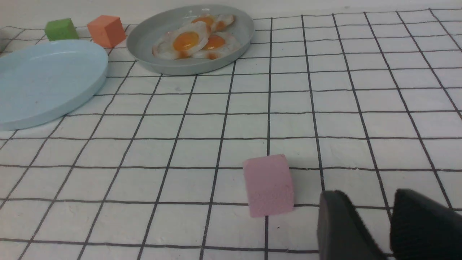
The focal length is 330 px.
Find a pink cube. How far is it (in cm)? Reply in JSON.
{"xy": [267, 172], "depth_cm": 25.5}
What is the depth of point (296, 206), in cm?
27.1
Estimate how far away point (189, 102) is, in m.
0.392
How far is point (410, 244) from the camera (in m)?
0.099
